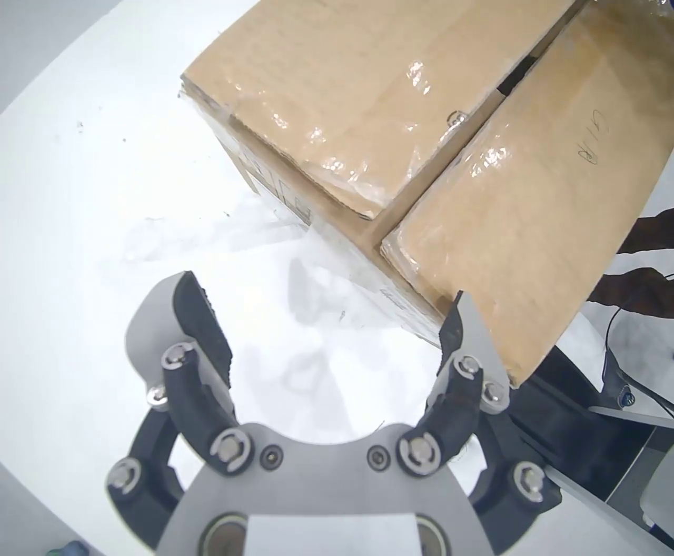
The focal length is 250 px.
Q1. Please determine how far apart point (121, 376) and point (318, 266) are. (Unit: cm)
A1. About 25.0 centimeters.

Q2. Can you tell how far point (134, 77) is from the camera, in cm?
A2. About 25.7 centimeters.

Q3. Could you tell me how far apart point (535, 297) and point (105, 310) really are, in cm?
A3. About 37.7 centimeters.

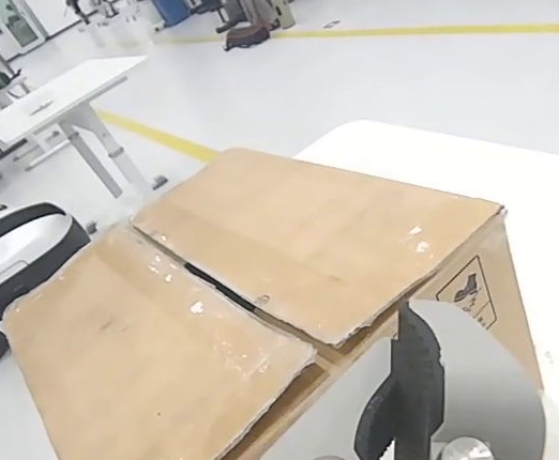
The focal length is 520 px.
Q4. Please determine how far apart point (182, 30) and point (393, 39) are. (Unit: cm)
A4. About 350.9 centimeters.

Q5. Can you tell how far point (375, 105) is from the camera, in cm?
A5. About 257.3 centimeters.

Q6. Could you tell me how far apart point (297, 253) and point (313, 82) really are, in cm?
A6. About 300.4 centimeters.

